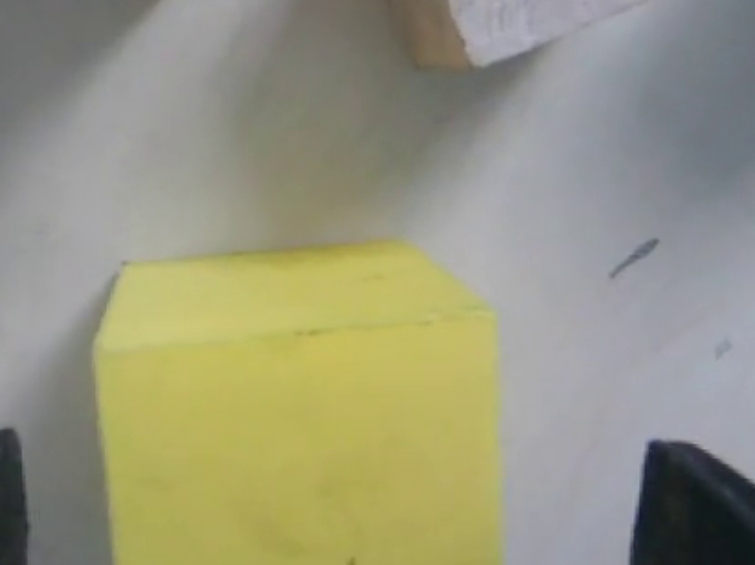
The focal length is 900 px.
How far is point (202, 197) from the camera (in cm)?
18.3
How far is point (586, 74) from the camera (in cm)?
19.0
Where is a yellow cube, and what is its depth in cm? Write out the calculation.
Position in the image: (302, 505)
Edges: (109, 494), (500, 458)
Size in pixels = √((500 - 109)² + (494 - 458)²) = 393 px
Real size ≈ 5.7 cm
Distance from the camera = focal length · real size / size in pixels = 900 · 5.7 / 393 = 13.1 cm
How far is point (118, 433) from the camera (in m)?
0.126
